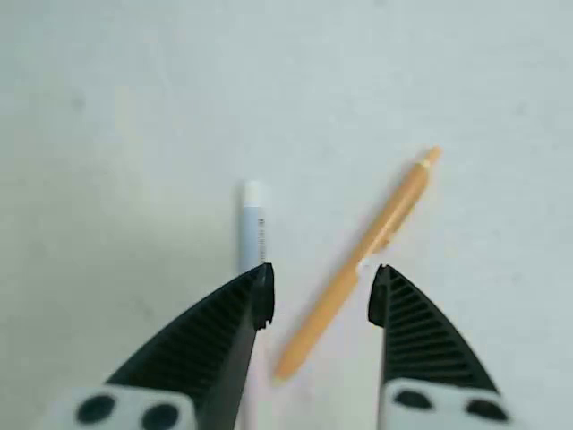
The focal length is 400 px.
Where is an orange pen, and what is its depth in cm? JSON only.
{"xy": [376, 236], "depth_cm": 20.4}
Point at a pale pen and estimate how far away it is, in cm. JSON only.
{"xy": [252, 225], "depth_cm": 21.0}
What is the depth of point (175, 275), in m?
0.21
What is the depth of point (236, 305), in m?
0.11
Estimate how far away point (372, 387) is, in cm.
20.6
